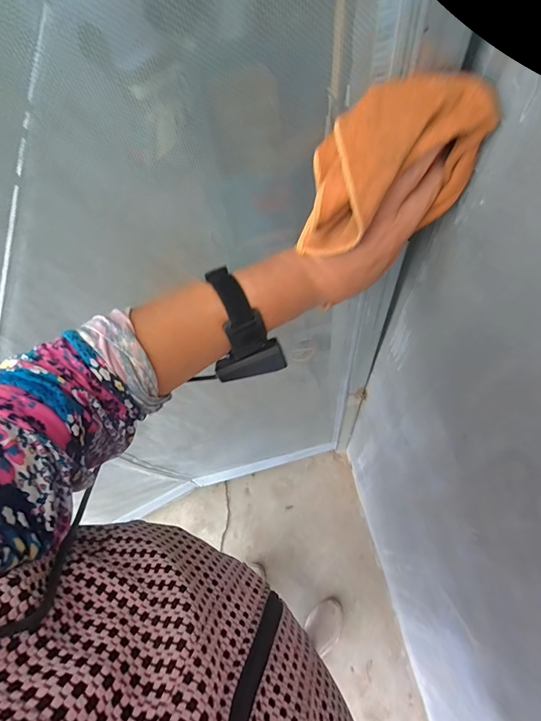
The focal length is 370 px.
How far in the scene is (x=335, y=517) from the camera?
121.2 centimetres

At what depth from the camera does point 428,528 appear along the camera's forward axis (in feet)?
2.061

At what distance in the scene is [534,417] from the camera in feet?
0.995

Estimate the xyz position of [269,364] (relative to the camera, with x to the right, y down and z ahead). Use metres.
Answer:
(-0.001, 0.004, 0.377)

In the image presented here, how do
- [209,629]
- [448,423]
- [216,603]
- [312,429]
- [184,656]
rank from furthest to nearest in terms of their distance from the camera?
[312,429] > [448,423] > [216,603] > [209,629] > [184,656]

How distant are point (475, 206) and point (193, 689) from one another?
1.232ft

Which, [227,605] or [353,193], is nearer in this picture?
[227,605]

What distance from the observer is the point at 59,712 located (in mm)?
154

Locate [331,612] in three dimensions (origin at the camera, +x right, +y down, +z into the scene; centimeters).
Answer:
(17.7, 73.1, 108.6)

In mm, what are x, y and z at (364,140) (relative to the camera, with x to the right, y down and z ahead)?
(67, -157, 268)

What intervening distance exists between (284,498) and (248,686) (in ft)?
3.534

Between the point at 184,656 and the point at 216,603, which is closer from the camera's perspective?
the point at 184,656

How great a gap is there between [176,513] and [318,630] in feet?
1.864

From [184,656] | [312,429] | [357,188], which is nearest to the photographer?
[184,656]

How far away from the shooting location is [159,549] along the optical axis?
0.874ft

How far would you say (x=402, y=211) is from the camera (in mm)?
312

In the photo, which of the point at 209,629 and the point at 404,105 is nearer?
the point at 209,629

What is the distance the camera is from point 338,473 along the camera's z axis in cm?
127.0

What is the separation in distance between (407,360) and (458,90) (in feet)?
1.165

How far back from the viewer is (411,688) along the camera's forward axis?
1.019 meters

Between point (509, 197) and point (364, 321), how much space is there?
0.294 meters

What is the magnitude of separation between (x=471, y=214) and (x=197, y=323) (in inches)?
9.80

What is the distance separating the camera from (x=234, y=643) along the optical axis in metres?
0.232
